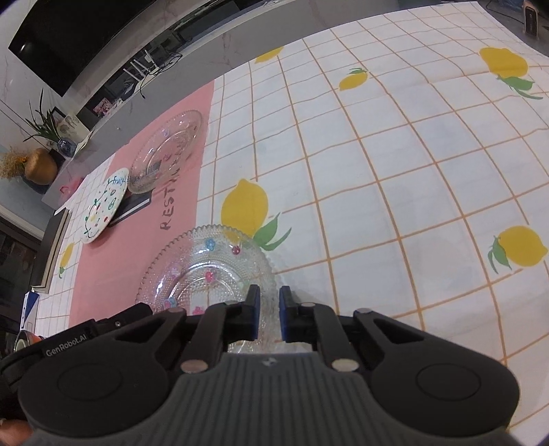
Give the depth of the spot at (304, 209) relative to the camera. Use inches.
It's about 7.6 in away.
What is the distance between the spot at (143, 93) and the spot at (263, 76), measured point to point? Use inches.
Estimated: 50.2 in.
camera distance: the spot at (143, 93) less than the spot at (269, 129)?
no
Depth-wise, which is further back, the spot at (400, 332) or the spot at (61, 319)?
That would be the spot at (61, 319).
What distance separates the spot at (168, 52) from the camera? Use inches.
46.8 in.
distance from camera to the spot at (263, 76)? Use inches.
I'd estimate 12.8 in.
